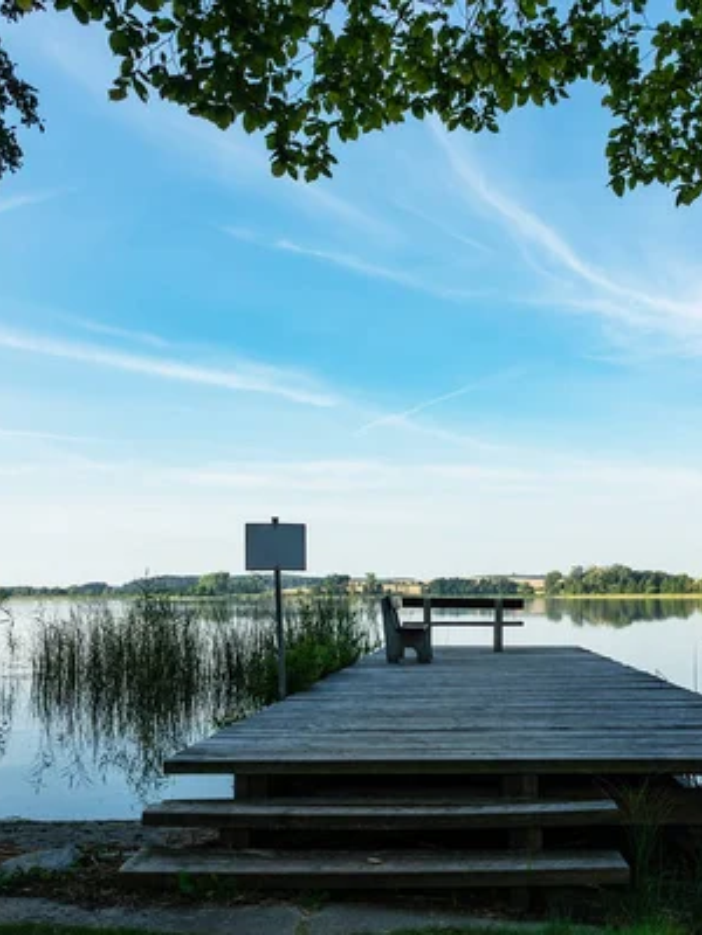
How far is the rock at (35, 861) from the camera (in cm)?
433.2
